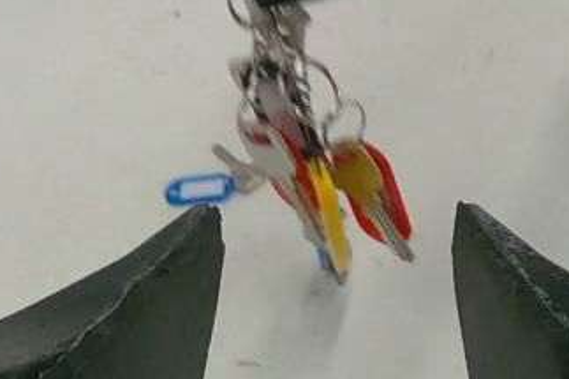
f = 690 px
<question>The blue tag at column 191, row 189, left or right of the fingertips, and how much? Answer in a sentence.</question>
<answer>Compared with the fingertips, the blue tag at column 191, row 189 sits off to the side by 10.3 centimetres left.</answer>
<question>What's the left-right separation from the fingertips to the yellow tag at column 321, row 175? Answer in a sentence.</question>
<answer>The left-right offset of the yellow tag at column 321, row 175 with respect to the end effector is 0.6 centimetres left.</answer>
